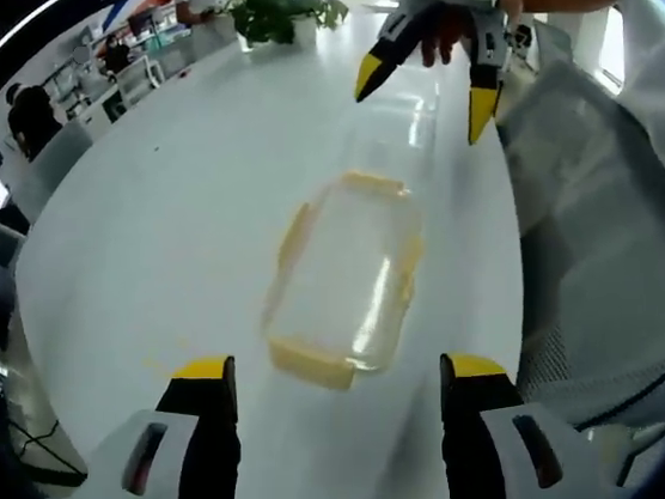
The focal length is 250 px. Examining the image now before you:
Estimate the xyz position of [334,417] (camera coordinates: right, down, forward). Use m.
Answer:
(0.000, 0.121, 0.155)

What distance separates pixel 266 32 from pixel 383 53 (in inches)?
26.02

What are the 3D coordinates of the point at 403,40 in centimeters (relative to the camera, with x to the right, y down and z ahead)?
(6.4, -19.1, 16.7)

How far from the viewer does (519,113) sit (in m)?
0.282

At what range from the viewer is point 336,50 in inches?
22.61

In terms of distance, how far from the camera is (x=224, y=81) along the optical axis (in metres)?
0.533

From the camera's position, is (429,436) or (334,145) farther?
(334,145)

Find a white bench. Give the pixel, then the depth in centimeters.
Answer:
[165,202], 29.1 centimeters

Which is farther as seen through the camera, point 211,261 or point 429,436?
point 211,261

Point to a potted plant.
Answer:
(269,6)

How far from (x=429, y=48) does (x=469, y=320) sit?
26.3 centimetres

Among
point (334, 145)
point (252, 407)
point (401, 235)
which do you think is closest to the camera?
point (252, 407)

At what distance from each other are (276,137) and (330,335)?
11.04 inches

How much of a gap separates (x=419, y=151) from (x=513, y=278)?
0.623 feet

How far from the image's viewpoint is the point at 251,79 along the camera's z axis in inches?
19.76

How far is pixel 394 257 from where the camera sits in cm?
21.7

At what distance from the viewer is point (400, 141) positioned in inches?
11.92

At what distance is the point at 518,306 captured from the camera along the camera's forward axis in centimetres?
17.7

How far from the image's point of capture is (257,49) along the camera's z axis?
28.22 inches
